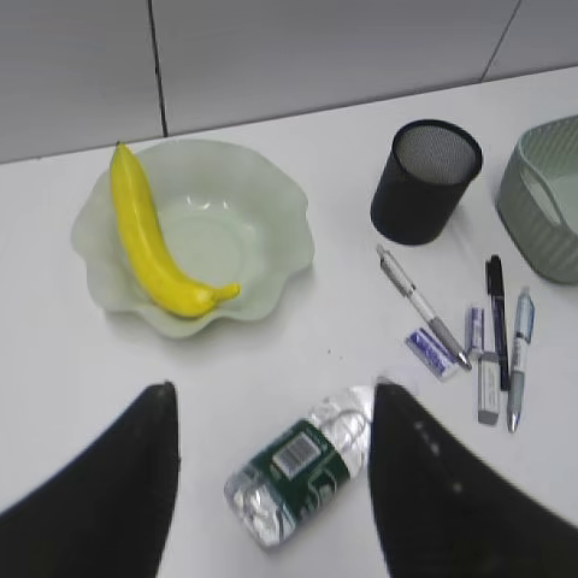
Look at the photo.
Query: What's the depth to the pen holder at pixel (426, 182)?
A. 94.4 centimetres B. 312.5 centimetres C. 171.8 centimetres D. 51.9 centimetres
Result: D. 51.9 centimetres
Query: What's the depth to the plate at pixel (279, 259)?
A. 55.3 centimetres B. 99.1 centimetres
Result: A. 55.3 centimetres
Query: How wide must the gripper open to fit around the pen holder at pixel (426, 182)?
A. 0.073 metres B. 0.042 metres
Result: A. 0.073 metres
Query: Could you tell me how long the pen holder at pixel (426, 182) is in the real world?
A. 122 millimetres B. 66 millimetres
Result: A. 122 millimetres
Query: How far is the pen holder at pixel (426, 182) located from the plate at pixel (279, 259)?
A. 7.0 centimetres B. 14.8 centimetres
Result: B. 14.8 centimetres
